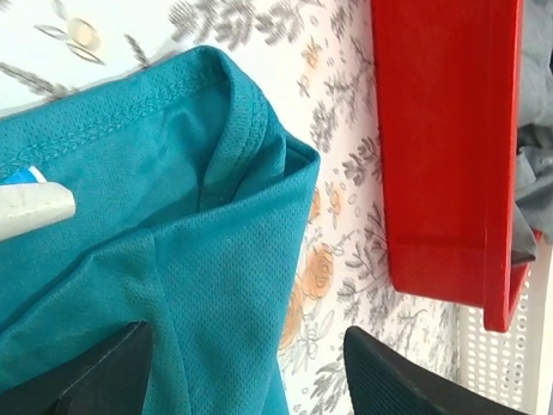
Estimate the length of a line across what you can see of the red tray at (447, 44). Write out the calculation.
True size ≈ 7.6 cm
Edge pixels: (384, 160), (514, 157)
Size in the image = √((514 - 384)² + (160 - 157)²) = 130 px
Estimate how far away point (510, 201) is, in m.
0.25
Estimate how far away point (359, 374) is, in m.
0.13
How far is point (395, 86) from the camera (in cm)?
27.5
